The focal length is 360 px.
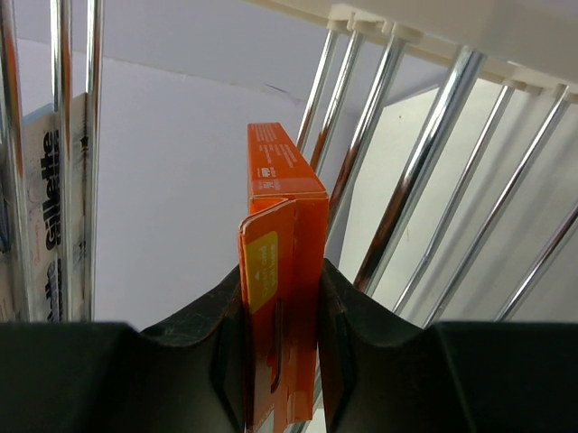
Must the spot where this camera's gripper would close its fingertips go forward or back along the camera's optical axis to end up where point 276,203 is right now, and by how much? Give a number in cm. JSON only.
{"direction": "back", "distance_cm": 4.6}

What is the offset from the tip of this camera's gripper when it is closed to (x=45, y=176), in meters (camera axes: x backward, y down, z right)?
(-0.062, -0.042, -0.142)

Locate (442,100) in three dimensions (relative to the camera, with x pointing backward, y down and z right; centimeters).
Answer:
(-11.5, -3.7, 5.1)

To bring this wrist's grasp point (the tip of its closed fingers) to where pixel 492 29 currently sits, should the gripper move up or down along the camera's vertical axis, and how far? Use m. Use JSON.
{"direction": "up", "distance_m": 0.073}

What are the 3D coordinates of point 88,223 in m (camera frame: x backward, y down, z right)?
(-0.307, 0.007, -0.172)

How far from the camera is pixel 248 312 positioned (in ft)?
0.282

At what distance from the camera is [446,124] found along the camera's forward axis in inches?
4.56

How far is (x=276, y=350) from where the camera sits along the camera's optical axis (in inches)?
4.48

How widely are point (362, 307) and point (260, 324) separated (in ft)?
0.090

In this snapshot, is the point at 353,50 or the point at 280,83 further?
the point at 280,83

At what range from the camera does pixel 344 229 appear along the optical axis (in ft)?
2.102

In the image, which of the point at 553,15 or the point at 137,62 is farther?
the point at 137,62

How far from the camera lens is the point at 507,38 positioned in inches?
4.10

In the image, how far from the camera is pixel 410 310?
0.414 metres

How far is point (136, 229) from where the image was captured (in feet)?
1.946

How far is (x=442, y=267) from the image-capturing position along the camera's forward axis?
1.216 ft

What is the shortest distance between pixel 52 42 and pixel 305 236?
0.610 ft

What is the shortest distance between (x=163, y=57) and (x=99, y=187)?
0.234 m

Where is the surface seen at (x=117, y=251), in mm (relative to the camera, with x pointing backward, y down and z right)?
(-589, 60, -282)

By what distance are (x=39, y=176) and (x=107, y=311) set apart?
1.505 ft

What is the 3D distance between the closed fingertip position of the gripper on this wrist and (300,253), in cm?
4.2

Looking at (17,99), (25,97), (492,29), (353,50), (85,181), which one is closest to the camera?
(492,29)

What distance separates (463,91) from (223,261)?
1.835 ft

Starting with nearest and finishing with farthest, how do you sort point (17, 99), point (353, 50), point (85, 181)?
point (17, 99) → point (353, 50) → point (85, 181)

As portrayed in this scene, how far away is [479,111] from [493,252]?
146mm

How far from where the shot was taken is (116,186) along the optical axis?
580mm

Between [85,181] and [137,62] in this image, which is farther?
[137,62]
